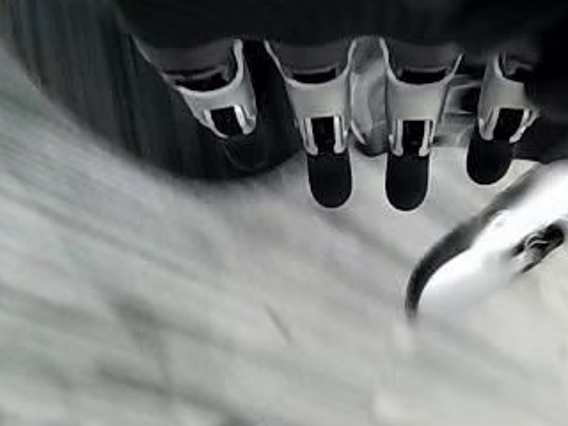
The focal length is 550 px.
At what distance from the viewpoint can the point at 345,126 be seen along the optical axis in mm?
181

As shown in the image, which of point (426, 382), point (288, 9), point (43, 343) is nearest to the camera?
point (288, 9)

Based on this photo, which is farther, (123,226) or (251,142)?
(123,226)

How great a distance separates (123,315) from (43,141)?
0.179 meters

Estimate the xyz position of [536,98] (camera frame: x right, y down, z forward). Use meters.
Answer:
(0.048, -0.022, 0.101)

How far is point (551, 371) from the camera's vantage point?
86.3 centimetres

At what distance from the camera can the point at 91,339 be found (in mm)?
565

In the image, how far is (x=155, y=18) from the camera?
86 mm

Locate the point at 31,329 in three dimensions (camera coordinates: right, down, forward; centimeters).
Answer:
(-22.5, 10.8, 54.3)

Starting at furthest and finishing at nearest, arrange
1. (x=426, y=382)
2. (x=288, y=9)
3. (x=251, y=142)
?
1. (x=426, y=382)
2. (x=251, y=142)
3. (x=288, y=9)

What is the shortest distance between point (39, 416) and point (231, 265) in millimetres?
231

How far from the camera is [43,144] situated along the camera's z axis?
0.574m

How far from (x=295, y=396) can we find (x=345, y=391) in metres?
0.071

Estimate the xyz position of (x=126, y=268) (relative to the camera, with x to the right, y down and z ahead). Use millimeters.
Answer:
(-155, 58, 591)

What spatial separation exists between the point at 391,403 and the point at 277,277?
0.242m

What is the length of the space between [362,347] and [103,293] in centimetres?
32.2

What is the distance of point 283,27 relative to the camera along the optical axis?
8.9cm

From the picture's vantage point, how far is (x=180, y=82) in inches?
5.77

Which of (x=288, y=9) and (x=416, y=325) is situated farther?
(x=416, y=325)

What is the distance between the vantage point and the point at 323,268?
0.701m

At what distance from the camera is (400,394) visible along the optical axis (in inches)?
28.78

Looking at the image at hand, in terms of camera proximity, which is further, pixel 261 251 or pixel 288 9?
pixel 261 251

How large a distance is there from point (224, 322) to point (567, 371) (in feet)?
2.045
